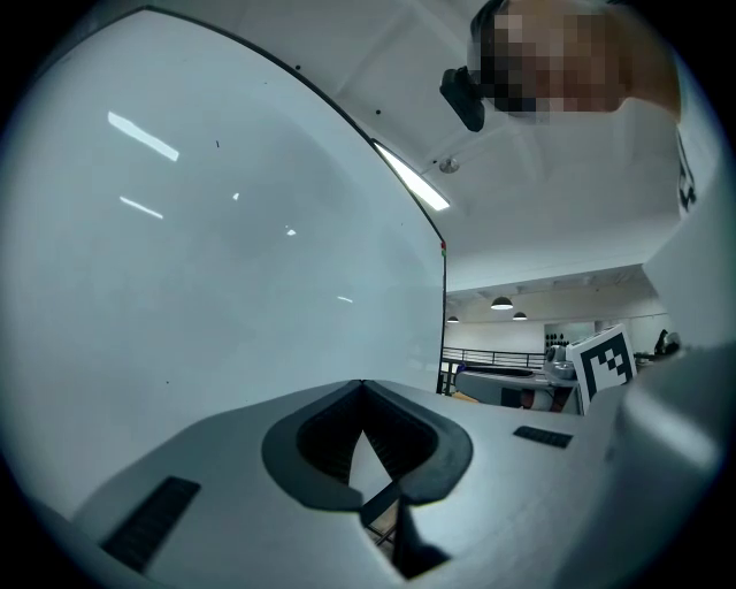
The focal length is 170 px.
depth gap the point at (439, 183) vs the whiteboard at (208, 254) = 2.2 m.
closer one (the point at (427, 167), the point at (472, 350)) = The point at (427, 167).
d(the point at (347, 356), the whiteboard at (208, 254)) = 0.2 m.
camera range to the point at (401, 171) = 1.5 m.
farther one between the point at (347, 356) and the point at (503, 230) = The point at (503, 230).
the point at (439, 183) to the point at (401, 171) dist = 1.2 m.
